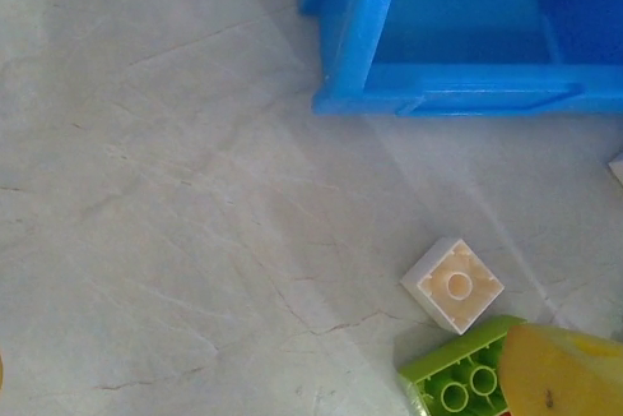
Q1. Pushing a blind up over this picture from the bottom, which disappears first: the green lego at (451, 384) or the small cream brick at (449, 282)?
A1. the green lego

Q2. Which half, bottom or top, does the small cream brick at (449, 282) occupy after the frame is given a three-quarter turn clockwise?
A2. top

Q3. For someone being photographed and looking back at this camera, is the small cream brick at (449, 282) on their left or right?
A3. left

